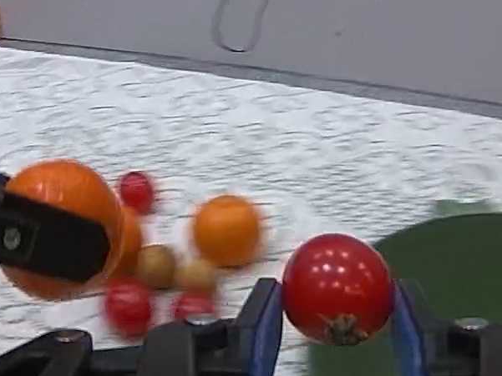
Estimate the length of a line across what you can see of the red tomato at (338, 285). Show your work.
True size ~ 2.7 cm
Opposite edges: (338, 233), (338, 345)
Size in the image = 345 - 233 = 112 px
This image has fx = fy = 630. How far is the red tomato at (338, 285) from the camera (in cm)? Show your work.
Depth = focal length * true size / size in the image = 630 * 2.7 / 112 = 15.2 cm
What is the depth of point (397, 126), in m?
0.58
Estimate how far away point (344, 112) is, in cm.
59.7
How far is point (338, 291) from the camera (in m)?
0.14
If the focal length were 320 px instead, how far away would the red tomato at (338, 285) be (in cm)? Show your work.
Depth = focal length * true size / size in the image = 320 * 2.7 / 112 = 7.7 cm
